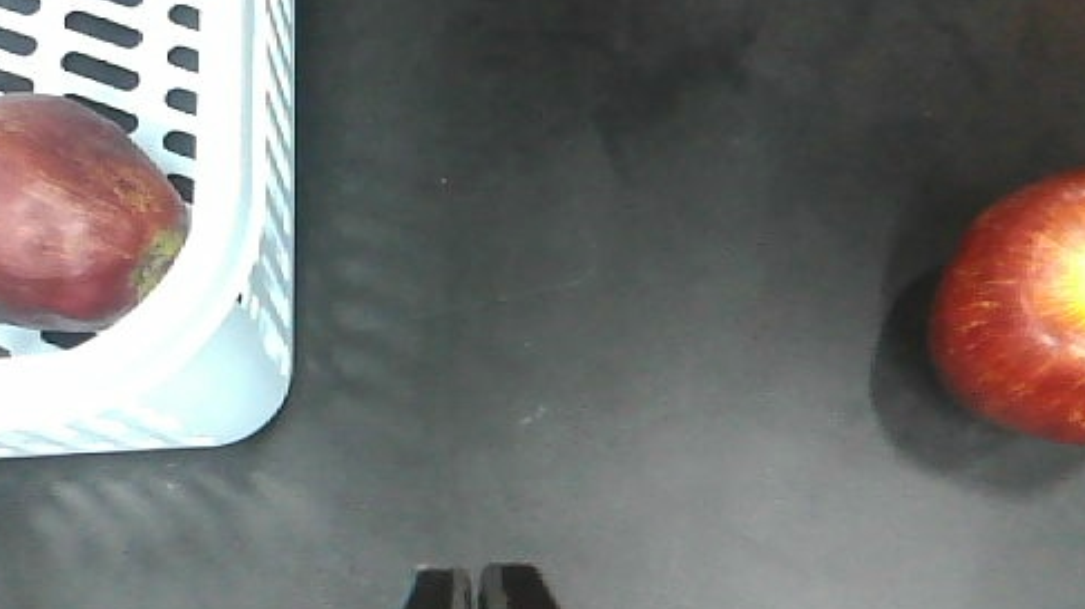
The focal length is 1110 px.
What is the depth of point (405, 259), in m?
0.384
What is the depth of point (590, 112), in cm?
39.9
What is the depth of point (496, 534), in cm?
35.9
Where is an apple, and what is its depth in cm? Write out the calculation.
Pixel: (1059, 306)
Edges: (1057, 175), (1057, 440)
Size in pixels = 440 - 175 = 265 px
Physical size ≈ 7.2 cm
Depth = focal length × physical size / size in pixels = 1110 × 7.2 / 265 = 30.2 cm
